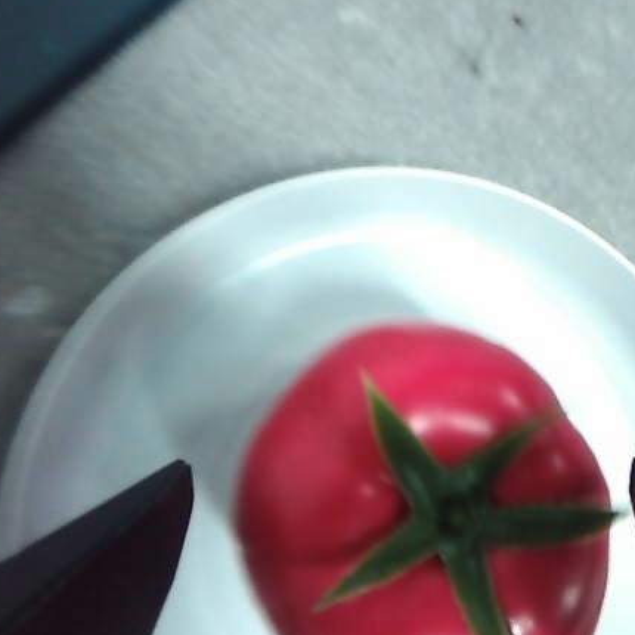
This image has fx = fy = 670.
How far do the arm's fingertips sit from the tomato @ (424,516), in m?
0.010 m
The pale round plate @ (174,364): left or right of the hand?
left
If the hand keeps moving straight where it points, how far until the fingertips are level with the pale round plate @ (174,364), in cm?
5.5 cm
